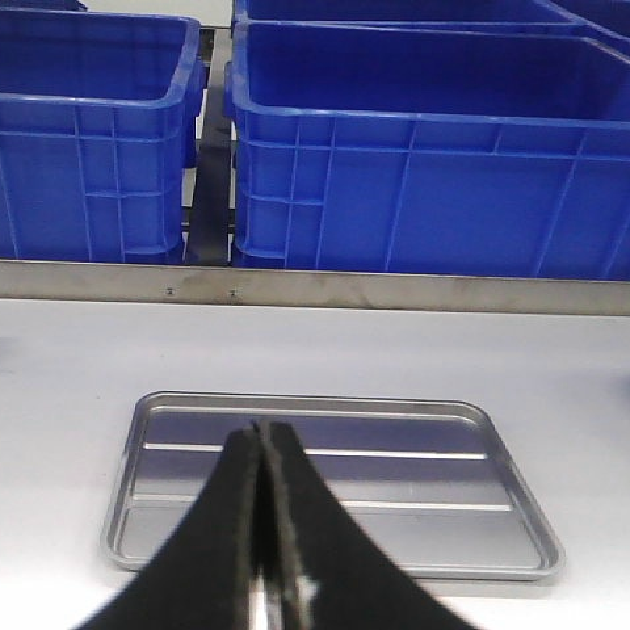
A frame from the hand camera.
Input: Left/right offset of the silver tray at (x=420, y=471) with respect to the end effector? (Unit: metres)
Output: 0.10 metres to the right.
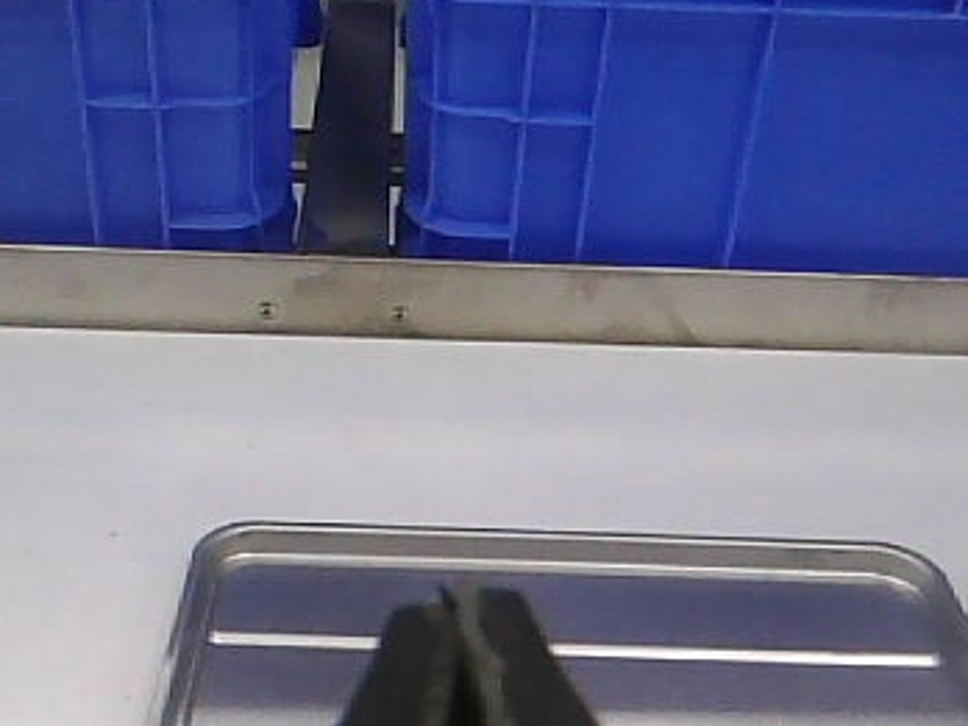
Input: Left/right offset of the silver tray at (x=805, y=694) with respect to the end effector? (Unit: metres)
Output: 0.10 metres to the right.
